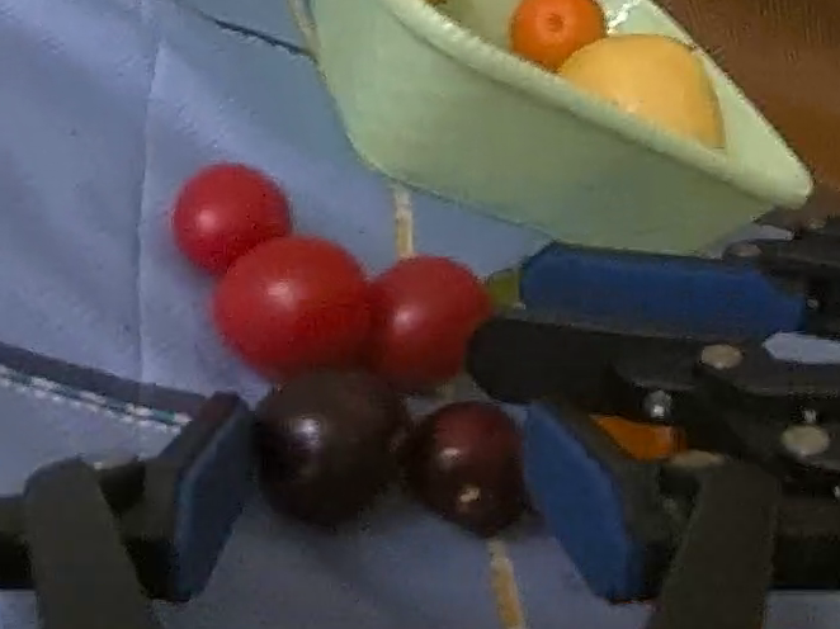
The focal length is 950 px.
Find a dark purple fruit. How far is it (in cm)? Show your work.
Location: (326, 433)
Edge pixels: (332, 370), (332, 525)
Apparent size = 525 - 370 = 155 px
Real size ≈ 2.7 cm
Distance from the camera = focal length * real size / apparent size = 950 * 2.7 / 155 = 16.5 cm
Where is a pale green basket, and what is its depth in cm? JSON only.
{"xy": [432, 95], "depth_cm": 24.6}
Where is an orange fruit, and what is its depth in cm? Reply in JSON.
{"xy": [558, 20], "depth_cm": 37.5}
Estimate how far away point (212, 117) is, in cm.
24.0
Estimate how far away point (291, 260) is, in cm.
17.9
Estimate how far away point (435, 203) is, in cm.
26.4
